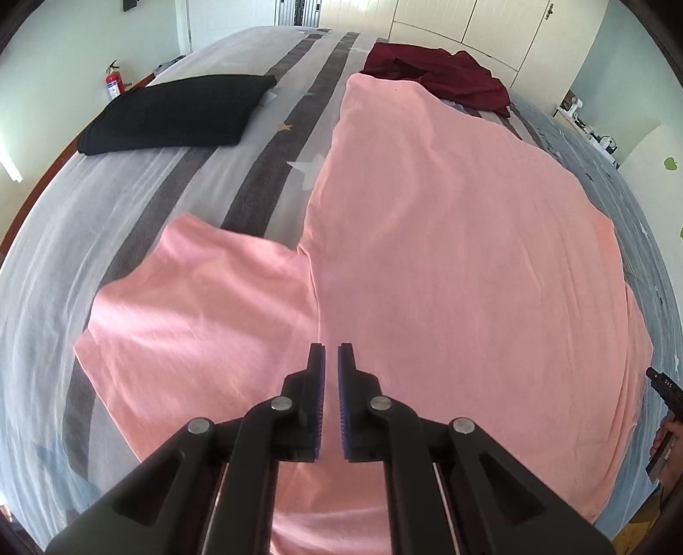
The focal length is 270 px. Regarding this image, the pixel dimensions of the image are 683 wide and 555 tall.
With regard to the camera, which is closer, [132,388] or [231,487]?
[231,487]

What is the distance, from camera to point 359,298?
0.199 m

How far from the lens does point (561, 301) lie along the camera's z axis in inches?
9.58

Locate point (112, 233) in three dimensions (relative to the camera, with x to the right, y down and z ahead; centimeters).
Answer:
(-23.9, -4.7, 20.2)

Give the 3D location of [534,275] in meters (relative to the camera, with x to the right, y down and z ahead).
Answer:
(0.220, -0.002, 0.246)

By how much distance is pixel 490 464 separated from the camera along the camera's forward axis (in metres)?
0.051

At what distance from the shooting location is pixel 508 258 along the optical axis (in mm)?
250

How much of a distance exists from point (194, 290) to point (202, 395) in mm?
79

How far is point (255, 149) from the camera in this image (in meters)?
0.270

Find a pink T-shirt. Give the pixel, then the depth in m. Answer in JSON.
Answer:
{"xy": [426, 239], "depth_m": 0.239}

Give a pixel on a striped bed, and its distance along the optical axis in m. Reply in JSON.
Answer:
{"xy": [122, 239], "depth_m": 0.201}

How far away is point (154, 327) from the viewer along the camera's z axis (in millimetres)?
166

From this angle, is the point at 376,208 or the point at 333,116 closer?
the point at 376,208

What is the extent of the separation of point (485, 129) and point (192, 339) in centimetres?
52.8

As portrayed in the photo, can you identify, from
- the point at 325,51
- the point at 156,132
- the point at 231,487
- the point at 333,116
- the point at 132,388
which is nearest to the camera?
the point at 231,487

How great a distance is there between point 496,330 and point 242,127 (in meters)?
0.358

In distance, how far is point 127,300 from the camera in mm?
169

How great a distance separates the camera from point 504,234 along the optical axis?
0.873 feet

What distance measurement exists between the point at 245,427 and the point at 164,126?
1.145 feet
